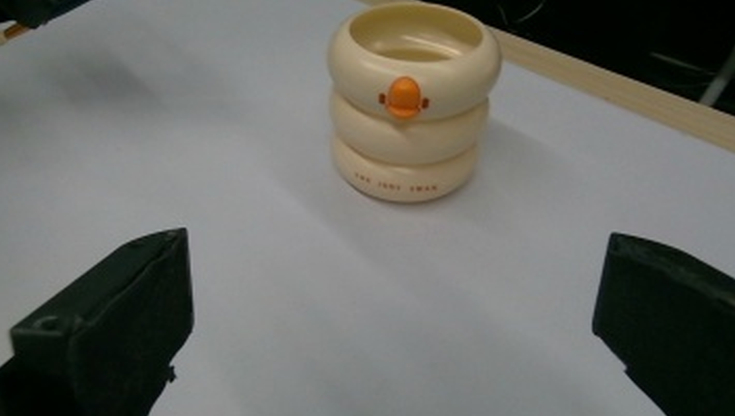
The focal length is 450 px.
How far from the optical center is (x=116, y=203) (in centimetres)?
29.7

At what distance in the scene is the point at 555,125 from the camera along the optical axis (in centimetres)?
37.2

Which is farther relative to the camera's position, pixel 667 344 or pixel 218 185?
pixel 218 185

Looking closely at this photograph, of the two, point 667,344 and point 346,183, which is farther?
point 346,183

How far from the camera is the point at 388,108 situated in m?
0.240

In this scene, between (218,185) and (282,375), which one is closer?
(282,375)

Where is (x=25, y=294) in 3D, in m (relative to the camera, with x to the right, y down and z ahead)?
(-0.195, 0.050, 0.246)

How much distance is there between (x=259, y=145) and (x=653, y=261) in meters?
0.302

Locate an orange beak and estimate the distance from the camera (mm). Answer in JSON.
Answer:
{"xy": [413, 98], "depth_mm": 235}

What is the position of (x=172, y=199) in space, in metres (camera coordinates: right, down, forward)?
(-0.133, -0.006, 0.302)

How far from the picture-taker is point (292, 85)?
40.3 centimetres

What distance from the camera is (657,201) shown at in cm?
31.5

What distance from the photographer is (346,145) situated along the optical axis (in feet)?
0.951

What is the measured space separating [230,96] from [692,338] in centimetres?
38.1

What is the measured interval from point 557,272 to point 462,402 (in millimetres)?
103

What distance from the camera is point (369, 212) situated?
299mm

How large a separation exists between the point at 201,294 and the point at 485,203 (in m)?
0.190

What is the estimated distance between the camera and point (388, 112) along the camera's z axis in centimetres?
24.4
